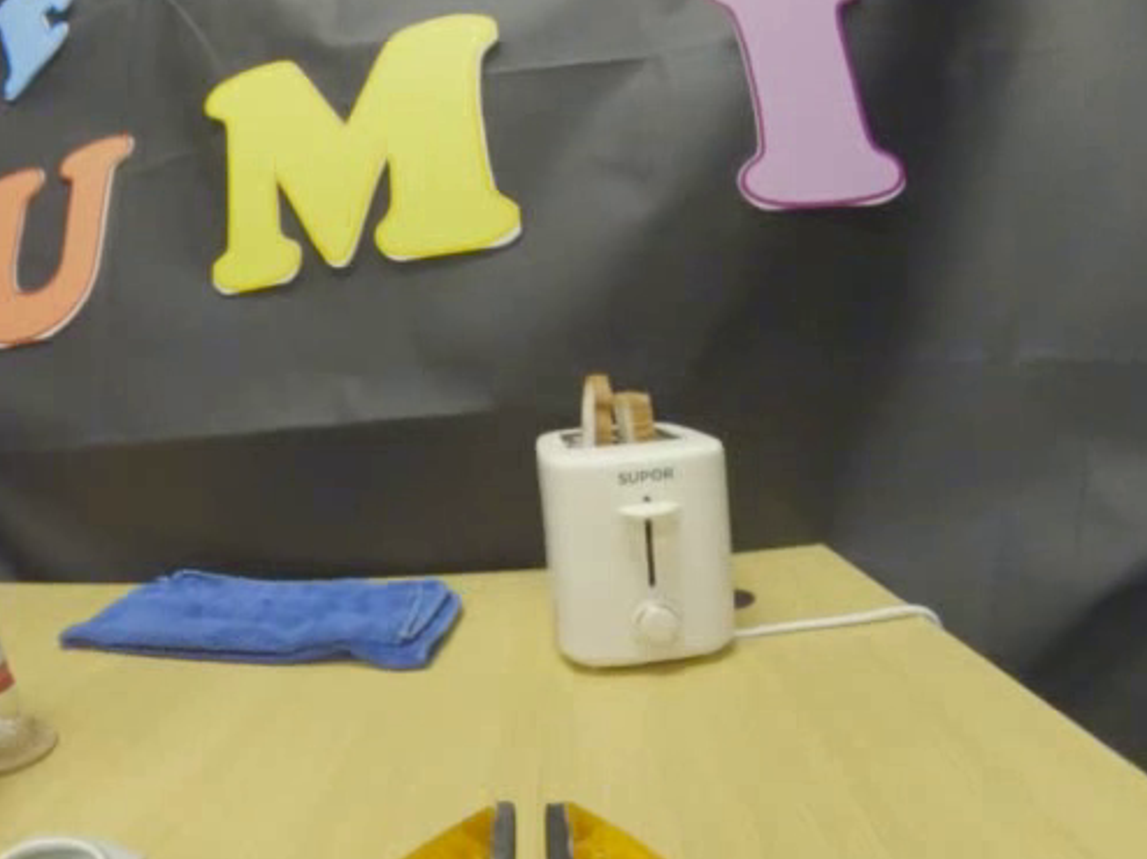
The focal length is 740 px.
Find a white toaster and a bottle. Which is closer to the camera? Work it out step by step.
White toaster: pixel (635, 500), depth ~ 46.1 cm
Bottle: pixel (5, 739), depth ~ 35.0 cm
Compare the depths: 35.0 < 46.1
Closer to the camera: bottle
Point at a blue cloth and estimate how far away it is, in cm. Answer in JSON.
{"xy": [212, 616], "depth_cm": 60.1}
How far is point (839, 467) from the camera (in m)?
0.665
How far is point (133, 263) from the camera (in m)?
0.757
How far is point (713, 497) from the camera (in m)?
0.467
